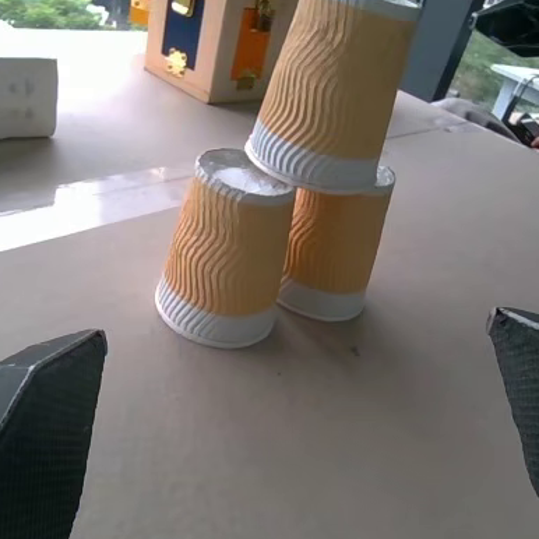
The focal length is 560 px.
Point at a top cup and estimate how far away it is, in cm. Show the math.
Position in the image: (321, 126)
Endpoints: (274, 71), (393, 101)
Apparent size = √((393 - 274)² + (101 - 71)²) = 123 px
Real size ≈ 5.8 cm
Depth = focal length · real size / apparent size = 560 · 5.8 / 123 = 26.4 cm
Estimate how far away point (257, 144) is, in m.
0.274
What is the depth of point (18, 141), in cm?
42.1
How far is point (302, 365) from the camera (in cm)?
29.0
